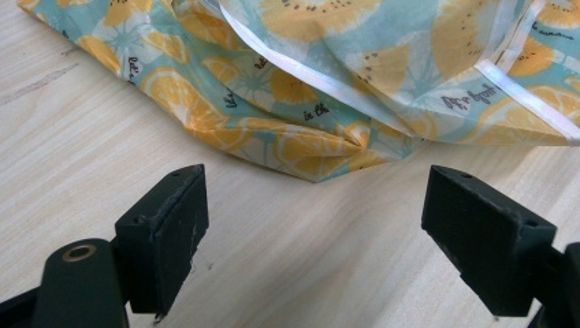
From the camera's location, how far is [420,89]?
132 millimetres

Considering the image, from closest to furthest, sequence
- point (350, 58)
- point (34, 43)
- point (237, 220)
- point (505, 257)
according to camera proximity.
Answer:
point (505, 257)
point (350, 58)
point (237, 220)
point (34, 43)

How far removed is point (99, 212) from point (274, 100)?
3.93 inches

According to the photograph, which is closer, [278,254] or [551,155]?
[278,254]

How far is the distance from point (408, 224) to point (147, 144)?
0.456 feet

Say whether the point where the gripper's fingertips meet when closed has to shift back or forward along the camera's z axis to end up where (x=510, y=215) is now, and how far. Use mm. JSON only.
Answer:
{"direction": "back", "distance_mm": 48}

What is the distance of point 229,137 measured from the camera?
5.54 inches

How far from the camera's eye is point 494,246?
0.227 ft

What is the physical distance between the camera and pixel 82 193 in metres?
0.14

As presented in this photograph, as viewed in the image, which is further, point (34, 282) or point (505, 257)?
point (34, 282)

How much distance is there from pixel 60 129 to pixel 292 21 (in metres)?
0.14

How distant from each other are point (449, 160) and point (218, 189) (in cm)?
12.2

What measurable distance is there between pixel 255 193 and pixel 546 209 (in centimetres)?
14.7

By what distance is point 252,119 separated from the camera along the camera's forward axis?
144 mm

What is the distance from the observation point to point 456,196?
0.08 meters

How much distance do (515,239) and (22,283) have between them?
0.591ft

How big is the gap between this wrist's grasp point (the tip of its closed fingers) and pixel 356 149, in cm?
2.8

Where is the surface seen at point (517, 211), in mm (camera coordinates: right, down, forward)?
(52, 11, 67)

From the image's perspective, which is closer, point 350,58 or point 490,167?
point 350,58

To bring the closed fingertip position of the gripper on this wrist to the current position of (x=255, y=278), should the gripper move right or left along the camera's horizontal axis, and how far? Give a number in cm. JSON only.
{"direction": "left", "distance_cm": 2.5}

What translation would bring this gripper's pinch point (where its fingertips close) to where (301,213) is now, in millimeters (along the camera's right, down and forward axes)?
(-4, 17, 31)

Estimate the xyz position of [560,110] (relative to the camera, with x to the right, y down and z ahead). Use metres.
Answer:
(0.134, -0.027, 0.146)

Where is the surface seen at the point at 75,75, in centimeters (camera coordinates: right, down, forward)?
(-12.4, -5.1, 17.1)

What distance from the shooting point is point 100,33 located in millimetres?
156

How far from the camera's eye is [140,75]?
0.483 feet

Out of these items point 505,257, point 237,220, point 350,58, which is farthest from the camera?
point 237,220

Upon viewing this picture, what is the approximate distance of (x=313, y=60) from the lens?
122 millimetres
